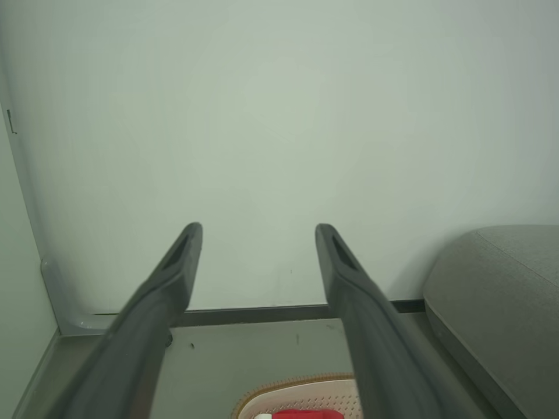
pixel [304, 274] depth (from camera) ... 70.5 cm.
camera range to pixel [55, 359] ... 55.0 cm.
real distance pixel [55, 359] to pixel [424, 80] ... 96.0 cm.
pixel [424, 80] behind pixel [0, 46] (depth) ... 18.2 cm.
